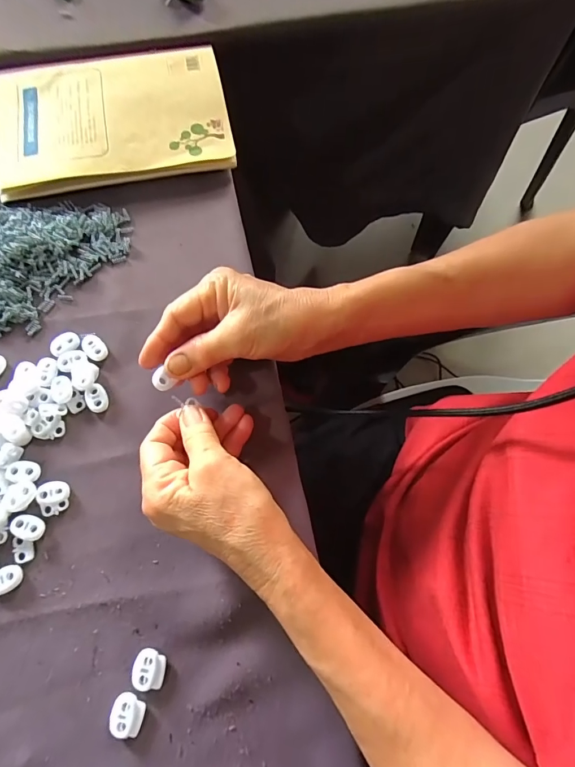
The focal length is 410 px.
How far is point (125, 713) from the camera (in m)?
0.243
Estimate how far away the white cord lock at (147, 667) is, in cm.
25.5
